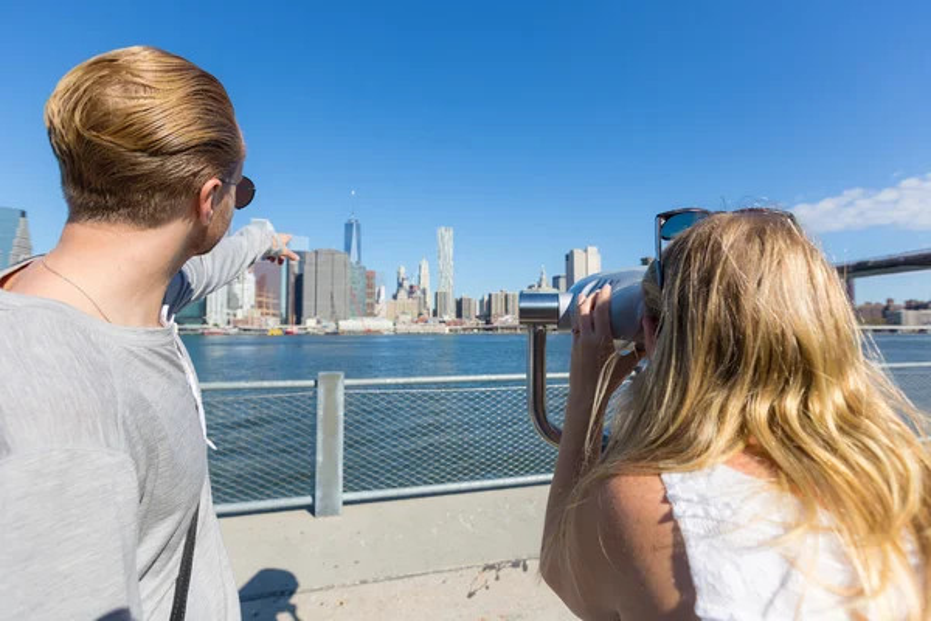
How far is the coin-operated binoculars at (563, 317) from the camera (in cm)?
110.7
